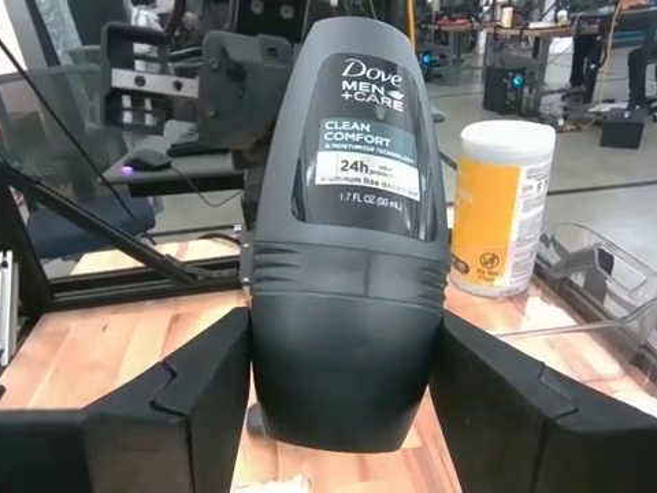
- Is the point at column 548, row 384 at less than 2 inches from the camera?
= No.
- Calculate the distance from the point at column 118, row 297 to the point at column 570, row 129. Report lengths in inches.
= 185.8
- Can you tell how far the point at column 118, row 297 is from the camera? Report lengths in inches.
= 25.1
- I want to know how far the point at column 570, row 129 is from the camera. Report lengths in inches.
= 172.0
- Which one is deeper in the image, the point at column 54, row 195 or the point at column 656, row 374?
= point at column 54, row 195
